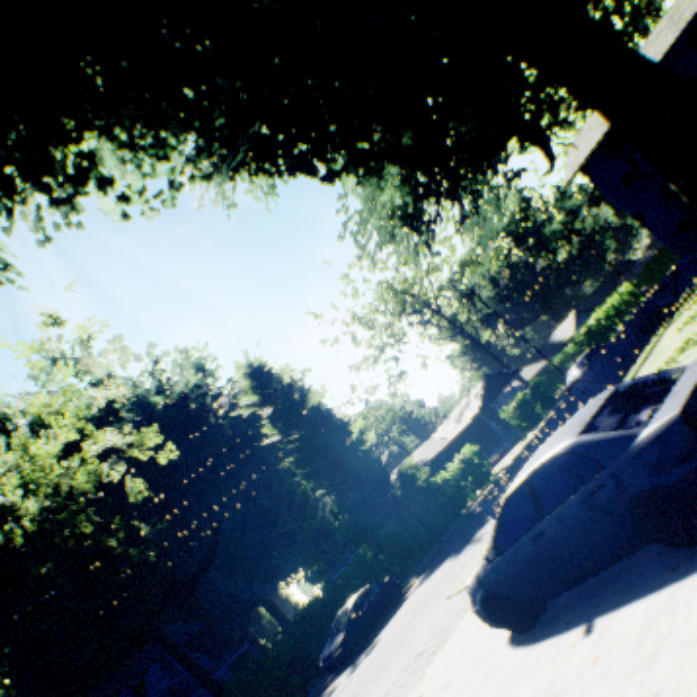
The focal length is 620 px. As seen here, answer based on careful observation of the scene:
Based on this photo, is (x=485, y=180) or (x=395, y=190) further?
(x=485, y=180)

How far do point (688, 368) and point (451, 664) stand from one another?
6300 mm

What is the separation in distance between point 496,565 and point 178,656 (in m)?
24.9

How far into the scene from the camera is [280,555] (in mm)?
67711

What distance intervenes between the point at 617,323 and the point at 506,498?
6687 centimetres

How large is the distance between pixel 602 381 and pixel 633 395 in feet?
54.2

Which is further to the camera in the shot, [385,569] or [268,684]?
[385,569]

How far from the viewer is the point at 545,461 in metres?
6.87

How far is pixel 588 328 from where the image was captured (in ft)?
204

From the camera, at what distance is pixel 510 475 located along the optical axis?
1601cm

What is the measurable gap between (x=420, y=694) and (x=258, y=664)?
59.3 feet

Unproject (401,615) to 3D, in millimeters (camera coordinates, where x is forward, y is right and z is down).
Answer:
(21226, 1913, 9693)

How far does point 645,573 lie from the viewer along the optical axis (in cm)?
621

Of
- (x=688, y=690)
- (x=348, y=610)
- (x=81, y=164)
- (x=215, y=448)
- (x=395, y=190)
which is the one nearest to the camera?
(x=688, y=690)

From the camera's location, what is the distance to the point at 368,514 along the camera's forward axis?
41.8 meters

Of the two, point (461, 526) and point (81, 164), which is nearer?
point (81, 164)

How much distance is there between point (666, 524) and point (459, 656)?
5.30 metres

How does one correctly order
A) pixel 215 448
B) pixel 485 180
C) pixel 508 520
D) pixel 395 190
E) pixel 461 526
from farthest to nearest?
pixel 215 448 > pixel 461 526 > pixel 485 180 > pixel 395 190 > pixel 508 520

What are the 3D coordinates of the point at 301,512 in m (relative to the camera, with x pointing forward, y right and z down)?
(72.78, -5.52, 19.86)

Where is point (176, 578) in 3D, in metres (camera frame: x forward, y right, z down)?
(56.58, -16.03, 21.73)

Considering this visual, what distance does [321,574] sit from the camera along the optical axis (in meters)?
68.5

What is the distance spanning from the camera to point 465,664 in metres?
9.03

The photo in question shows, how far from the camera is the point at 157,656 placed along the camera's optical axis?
42.1m
